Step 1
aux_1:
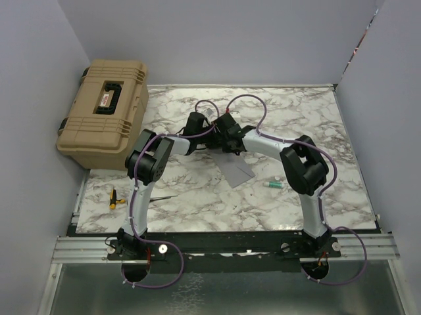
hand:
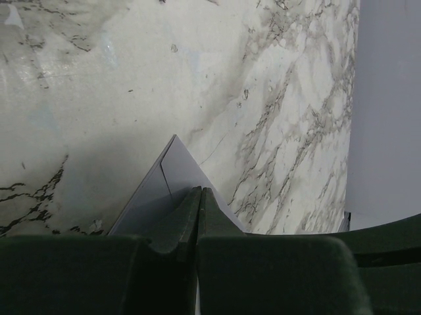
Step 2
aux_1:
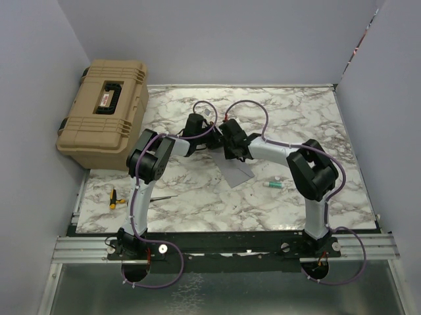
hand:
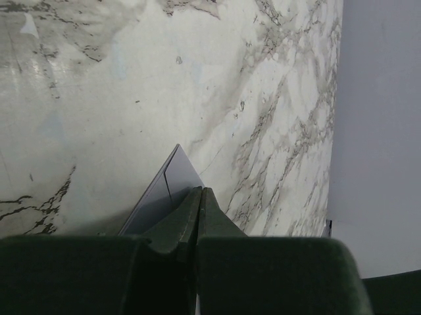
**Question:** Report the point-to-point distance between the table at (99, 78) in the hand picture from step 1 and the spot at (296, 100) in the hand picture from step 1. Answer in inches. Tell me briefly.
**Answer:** 8.8 inches

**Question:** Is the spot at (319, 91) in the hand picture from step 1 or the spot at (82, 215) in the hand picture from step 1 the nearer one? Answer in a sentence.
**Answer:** The spot at (82, 215) in the hand picture from step 1 is closer to the camera.

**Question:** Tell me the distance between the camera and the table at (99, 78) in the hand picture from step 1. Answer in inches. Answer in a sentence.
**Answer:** The table at (99, 78) in the hand picture from step 1 sits about 3.8 inches away.

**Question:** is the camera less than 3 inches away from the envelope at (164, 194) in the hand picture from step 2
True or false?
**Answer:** False.

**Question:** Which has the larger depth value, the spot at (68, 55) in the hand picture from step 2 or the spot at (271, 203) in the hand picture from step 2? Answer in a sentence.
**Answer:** The spot at (271, 203) in the hand picture from step 2 is further away.

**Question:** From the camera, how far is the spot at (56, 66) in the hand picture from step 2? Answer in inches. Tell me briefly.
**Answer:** Roughly 3.1 inches.

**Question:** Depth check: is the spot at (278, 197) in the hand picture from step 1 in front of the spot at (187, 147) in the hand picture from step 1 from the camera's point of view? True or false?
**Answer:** False.

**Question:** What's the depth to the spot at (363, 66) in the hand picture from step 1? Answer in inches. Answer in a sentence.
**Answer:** It's about 21.3 inches away.

